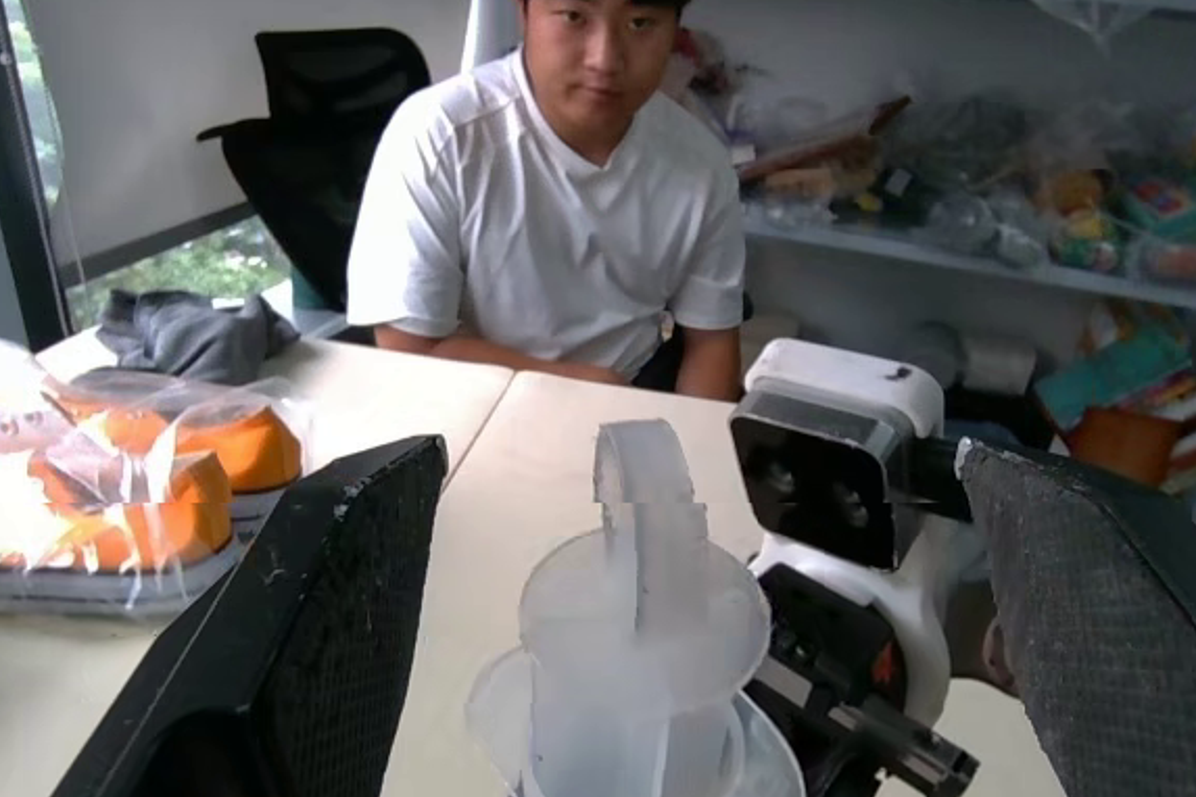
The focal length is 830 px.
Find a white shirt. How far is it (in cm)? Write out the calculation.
Position in the image: (491, 234)
Endpoints: (370, 176), (743, 247)
Apparent size = sqrt((743 - 370)^2 + (247 - 176)^2) = 380 px
True size: about 45.4 cm
Distance = focal length * true size / apparent size = 830 * 45.4 / 380 = 99.2 cm
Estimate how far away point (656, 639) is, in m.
0.11
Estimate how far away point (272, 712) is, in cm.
6.0
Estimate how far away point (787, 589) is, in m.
0.22
